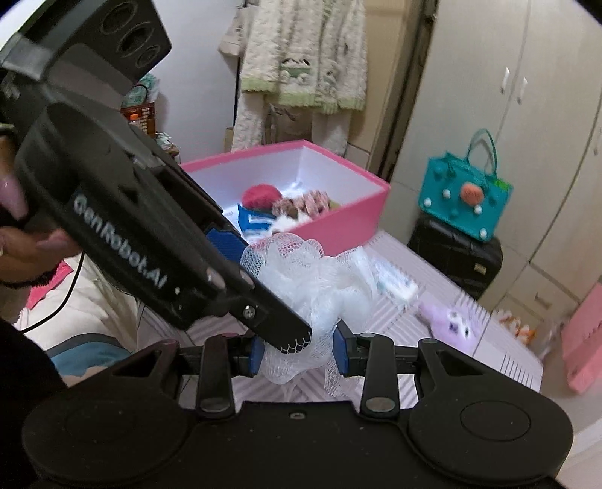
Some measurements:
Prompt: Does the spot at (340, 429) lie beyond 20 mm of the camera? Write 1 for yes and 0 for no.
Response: 1

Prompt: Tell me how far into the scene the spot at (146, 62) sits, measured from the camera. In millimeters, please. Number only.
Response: 105

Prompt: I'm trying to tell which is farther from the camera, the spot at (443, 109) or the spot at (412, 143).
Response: spot at (412, 143)

